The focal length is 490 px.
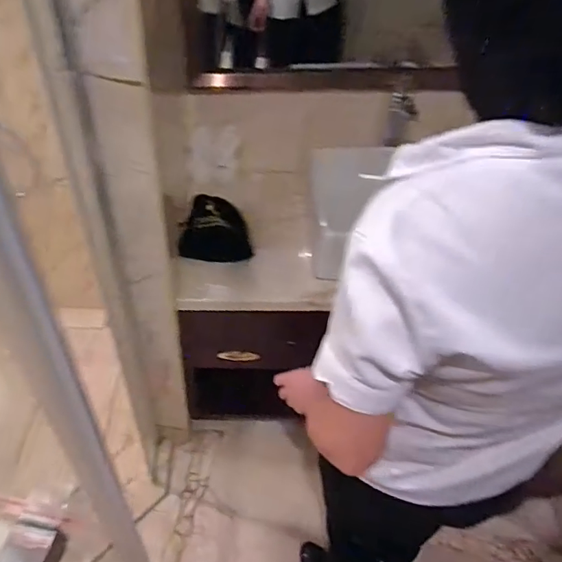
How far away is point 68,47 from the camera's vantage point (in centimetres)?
79.6

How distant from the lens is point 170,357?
53.98 inches

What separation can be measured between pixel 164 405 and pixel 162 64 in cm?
97.7

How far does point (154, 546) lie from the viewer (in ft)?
4.532

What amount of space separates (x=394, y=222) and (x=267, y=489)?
1.337m

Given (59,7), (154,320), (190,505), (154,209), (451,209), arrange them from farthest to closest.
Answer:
(190,505) > (154,320) > (154,209) > (59,7) > (451,209)

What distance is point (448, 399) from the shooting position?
0.517 m

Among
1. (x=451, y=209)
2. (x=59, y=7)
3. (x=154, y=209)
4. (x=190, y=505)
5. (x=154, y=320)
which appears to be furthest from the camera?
(x=190, y=505)

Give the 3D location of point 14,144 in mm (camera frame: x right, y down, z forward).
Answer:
(-838, -410, 1514)

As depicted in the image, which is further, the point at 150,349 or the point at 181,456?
the point at 181,456

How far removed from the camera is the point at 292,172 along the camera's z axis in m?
1.628

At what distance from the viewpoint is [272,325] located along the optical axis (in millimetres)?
1436

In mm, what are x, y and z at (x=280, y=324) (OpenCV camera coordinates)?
(-14, 140, 1437)

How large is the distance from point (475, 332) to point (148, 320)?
96.7 centimetres

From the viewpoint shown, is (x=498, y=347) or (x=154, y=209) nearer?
(x=498, y=347)

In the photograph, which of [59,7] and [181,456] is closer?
[59,7]

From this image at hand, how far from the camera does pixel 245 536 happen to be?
4.620 ft

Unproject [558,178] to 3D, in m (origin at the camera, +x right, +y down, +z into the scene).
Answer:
(0.194, -0.067, 0.395)

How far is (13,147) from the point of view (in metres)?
1.518

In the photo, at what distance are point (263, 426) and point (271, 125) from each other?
985 millimetres

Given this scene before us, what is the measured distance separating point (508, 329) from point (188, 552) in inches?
51.44

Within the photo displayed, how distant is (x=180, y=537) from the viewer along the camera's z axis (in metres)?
1.389

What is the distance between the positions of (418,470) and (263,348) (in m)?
0.841
